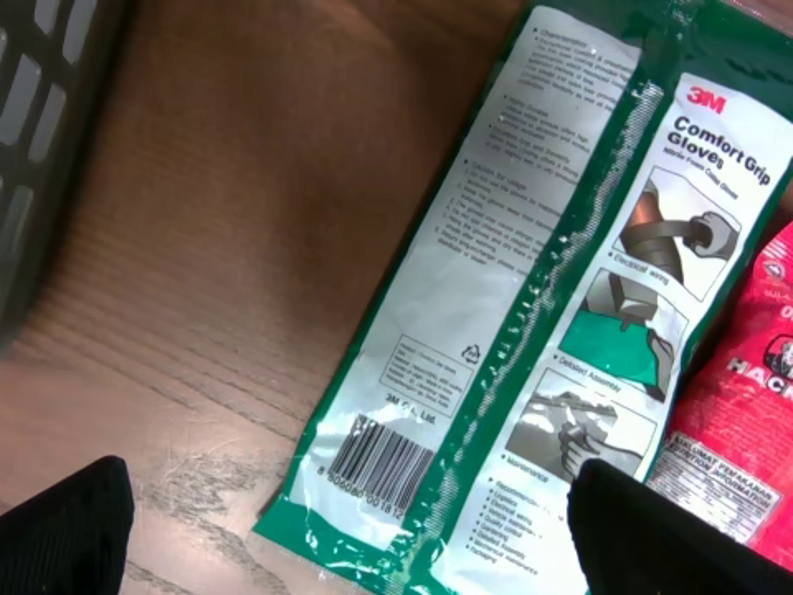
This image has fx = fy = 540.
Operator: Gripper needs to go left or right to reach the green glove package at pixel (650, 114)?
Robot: Easy: right.
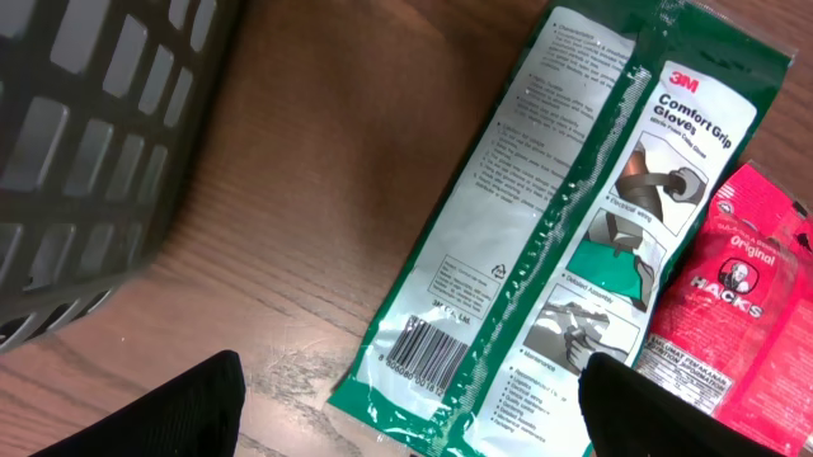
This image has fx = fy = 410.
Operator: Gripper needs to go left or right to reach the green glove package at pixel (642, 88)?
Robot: Easy: right.
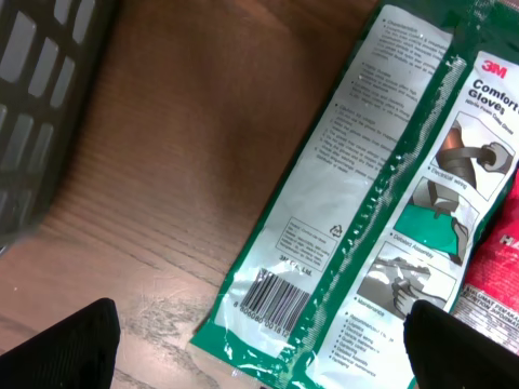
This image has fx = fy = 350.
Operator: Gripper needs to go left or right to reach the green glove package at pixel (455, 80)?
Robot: Easy: right.
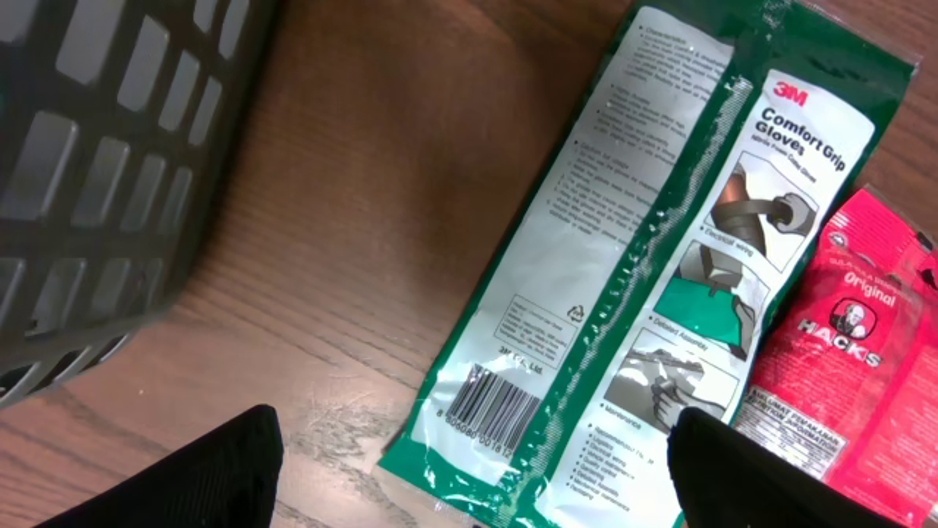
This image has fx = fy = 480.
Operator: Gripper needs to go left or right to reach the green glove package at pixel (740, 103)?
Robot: Easy: right.
